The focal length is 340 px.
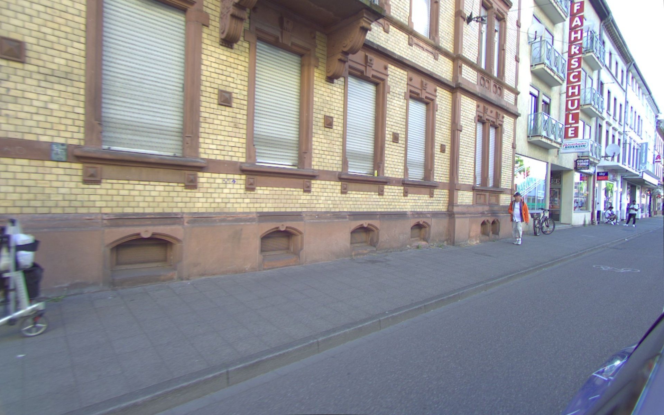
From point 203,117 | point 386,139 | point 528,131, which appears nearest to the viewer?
point 203,117

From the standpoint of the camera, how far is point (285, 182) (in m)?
6.29

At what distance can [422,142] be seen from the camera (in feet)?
31.4

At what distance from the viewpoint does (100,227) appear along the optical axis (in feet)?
14.2

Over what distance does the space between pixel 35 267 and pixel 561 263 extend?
10.6m

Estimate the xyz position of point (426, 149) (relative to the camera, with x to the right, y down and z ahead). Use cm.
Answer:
(277, -147, 964)

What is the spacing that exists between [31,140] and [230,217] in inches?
102

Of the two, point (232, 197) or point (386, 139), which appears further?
point (386, 139)

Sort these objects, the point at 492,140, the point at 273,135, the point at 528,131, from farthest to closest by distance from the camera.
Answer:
1. the point at 528,131
2. the point at 492,140
3. the point at 273,135

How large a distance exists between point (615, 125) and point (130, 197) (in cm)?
3291

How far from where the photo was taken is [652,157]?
133 feet

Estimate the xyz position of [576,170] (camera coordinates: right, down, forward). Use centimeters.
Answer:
(1406, -180, 1938)

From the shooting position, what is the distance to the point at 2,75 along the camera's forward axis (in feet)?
12.4

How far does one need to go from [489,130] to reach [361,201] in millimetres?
6796

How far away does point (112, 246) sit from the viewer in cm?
457

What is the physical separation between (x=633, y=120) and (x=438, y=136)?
3441 cm

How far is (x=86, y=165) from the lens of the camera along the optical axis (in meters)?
4.29

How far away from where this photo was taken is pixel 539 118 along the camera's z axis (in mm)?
14211

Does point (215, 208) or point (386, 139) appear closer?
point (215, 208)

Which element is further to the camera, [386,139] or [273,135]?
[386,139]

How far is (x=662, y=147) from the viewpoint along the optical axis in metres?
46.6

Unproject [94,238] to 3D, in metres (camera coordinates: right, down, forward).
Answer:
(-2.90, 0.42, 4.28)

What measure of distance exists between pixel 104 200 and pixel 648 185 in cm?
5254
